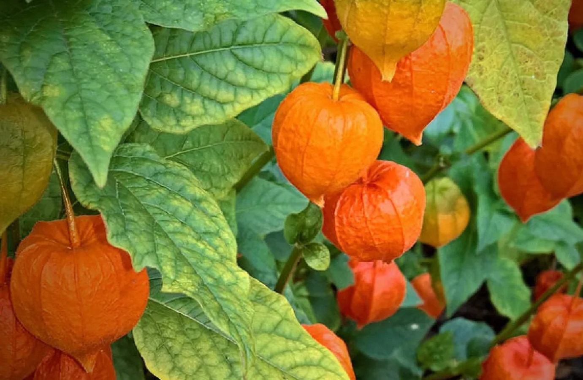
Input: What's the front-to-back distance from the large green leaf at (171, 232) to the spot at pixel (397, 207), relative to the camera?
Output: My estimate is 6.4 cm.
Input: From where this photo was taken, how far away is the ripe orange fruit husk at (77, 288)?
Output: Close to 39.4 cm.
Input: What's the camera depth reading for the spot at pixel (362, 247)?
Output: It's roughly 47.1 cm from the lens.
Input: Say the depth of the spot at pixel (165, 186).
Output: Close to 41.8 cm.
